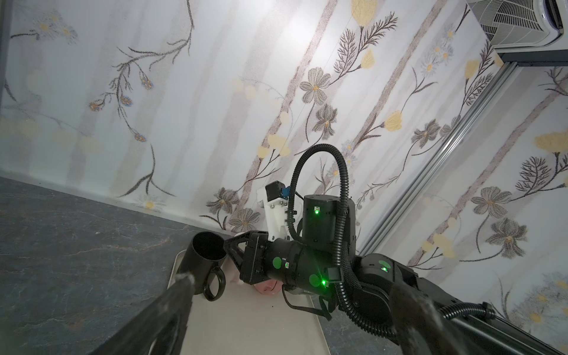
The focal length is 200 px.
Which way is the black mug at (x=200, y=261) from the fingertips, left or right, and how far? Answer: left: 18.7 cm
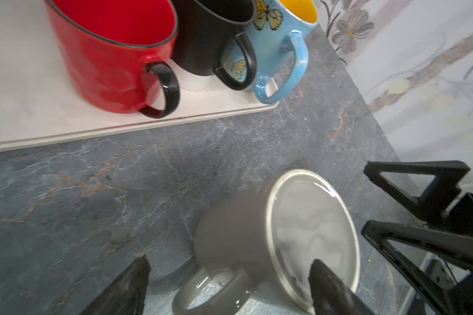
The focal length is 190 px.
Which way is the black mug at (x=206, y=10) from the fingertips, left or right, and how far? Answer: left: 1.7 cm
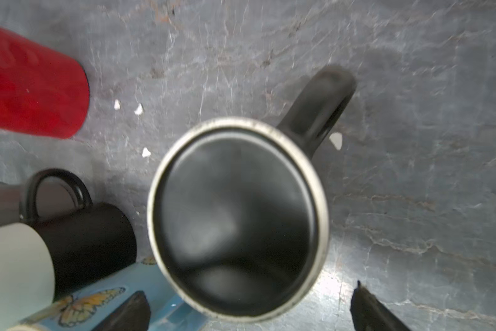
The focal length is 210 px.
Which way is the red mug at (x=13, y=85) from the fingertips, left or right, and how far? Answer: left: 19.7 cm
